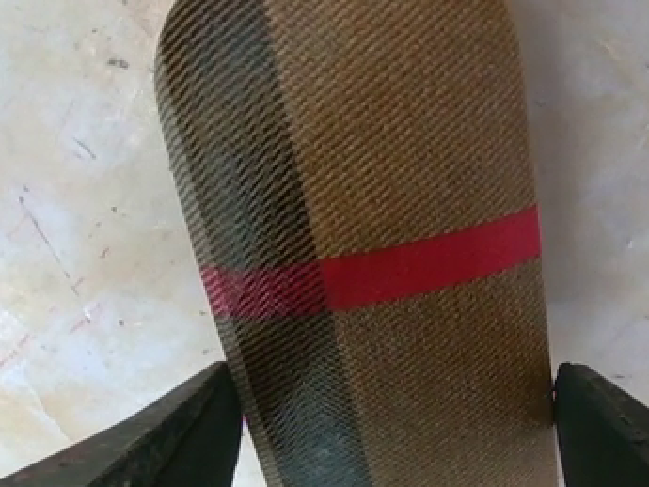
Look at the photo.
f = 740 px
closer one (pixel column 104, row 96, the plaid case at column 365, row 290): The plaid case at column 365, row 290.
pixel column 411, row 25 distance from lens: 12 centimeters.
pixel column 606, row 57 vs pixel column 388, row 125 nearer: Pixel column 388, row 125.
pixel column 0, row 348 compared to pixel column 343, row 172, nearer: Pixel column 343, row 172.
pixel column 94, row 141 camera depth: 16 centimeters.
